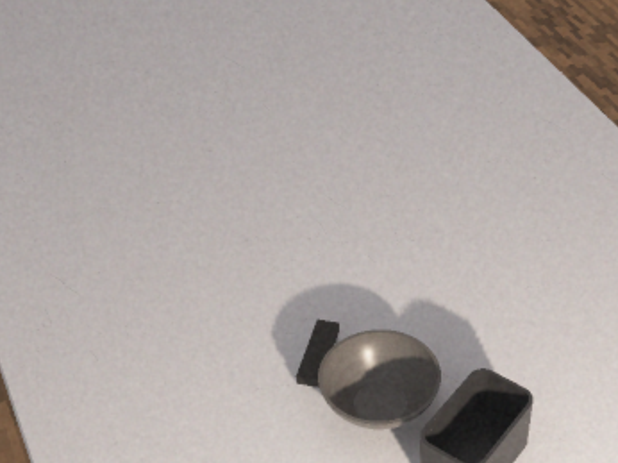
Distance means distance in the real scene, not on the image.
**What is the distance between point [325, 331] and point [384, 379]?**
6.8 cm

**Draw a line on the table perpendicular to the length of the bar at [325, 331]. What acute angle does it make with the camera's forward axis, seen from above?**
74 degrees

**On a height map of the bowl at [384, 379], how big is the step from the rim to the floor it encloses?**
3.4 cm

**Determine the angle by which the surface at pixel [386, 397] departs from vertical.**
90 degrees

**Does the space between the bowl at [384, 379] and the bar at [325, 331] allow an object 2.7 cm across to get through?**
Nope

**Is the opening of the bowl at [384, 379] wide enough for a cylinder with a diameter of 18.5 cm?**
Nope

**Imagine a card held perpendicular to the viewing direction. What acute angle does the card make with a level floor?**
47 degrees

